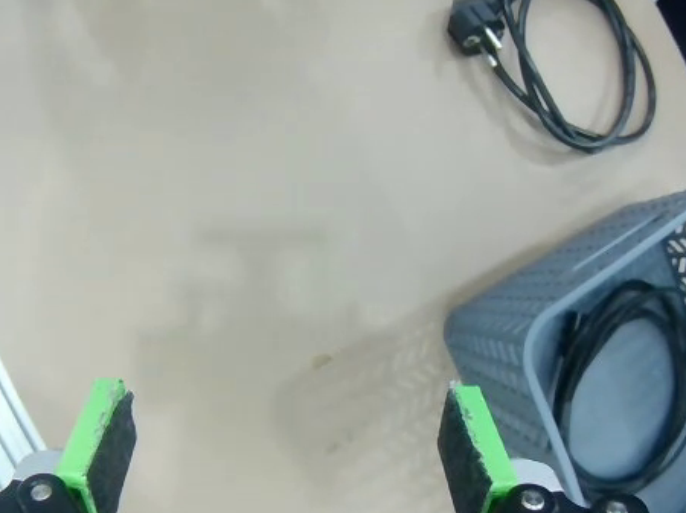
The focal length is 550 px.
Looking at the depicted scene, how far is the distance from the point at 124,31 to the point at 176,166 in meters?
0.10

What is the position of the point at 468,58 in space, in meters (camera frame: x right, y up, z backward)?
(0.090, 0.141, -0.373)

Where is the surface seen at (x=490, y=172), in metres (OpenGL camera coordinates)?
(0.102, 0.058, -0.374)

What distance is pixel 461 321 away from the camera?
1.127ft

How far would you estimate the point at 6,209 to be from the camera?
1.018 feet

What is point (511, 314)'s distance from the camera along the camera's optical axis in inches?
11.11

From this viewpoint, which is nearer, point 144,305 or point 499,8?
point 144,305

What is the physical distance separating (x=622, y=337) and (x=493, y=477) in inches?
13.78

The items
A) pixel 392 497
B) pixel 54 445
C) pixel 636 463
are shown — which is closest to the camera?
pixel 54 445

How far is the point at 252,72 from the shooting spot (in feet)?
1.13

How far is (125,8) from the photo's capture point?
32.7 centimetres

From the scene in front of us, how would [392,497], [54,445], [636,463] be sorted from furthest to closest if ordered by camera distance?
[636,463]
[392,497]
[54,445]

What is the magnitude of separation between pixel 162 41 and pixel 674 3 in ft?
2.44

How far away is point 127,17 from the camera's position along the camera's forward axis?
0.33 m

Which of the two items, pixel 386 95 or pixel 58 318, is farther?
pixel 386 95

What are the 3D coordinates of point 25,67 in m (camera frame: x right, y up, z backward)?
(-0.212, 0.126, -0.314)

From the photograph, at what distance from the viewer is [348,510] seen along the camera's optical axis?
0.35m

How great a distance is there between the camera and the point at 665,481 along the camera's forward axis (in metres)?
0.40

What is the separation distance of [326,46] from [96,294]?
22.0cm

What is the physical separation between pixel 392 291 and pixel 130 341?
170 mm

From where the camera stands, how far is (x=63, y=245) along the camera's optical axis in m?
0.32

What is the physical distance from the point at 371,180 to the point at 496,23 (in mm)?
139

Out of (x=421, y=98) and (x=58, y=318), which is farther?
(x=421, y=98)
